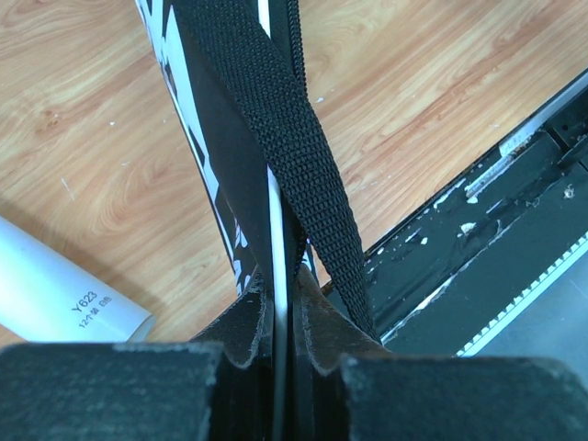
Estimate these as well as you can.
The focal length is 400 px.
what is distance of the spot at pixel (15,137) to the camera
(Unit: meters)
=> Approximately 0.352 m.
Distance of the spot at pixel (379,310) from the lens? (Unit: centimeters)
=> It's 36.0 cm away.
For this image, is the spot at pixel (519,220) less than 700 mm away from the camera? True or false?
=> true
